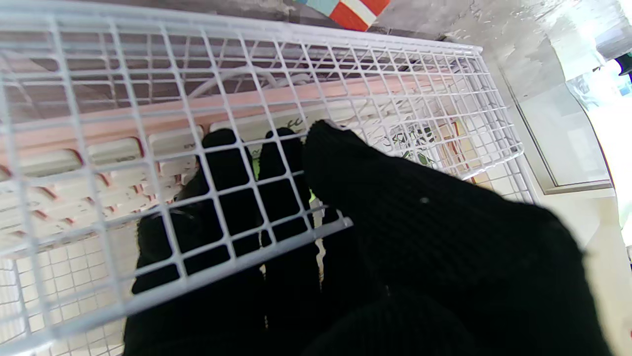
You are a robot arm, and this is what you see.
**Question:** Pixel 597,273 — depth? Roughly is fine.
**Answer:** 58 cm

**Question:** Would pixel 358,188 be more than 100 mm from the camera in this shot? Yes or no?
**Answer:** no

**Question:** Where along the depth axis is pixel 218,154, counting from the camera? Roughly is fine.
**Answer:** 9 cm

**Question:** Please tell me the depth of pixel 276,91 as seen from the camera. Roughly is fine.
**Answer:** 13 cm

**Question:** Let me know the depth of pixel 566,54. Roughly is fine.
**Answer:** 37 cm

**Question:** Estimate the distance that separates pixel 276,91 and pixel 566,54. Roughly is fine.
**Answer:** 48 cm

